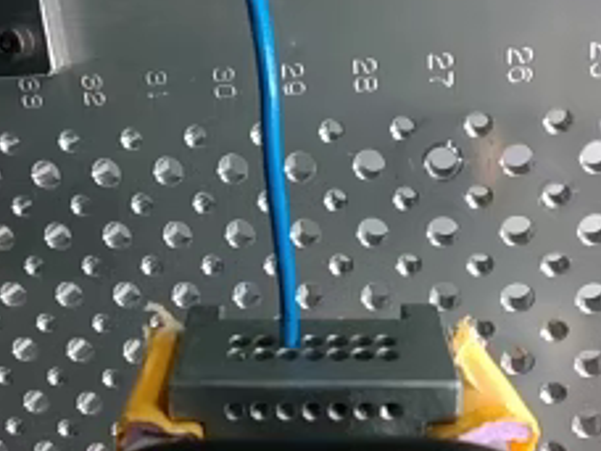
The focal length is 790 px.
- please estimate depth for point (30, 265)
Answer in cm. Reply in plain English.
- The camera sees point (30, 265) at a depth of 25.7 cm.
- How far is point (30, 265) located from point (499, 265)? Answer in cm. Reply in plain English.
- The 3D distance between point (30, 265) and point (499, 265) comes to 14.7 cm.
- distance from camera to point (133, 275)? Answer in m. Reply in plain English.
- Along the camera's viewing axis, point (133, 275) is 0.249 m out.
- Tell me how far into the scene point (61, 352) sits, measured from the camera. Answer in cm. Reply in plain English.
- Measured from the camera, point (61, 352) is 26.4 cm away.
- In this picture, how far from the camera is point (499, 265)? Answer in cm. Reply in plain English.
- From where the picture was taken, point (499, 265) is about 22.4 cm away.
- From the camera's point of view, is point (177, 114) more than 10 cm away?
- Yes.
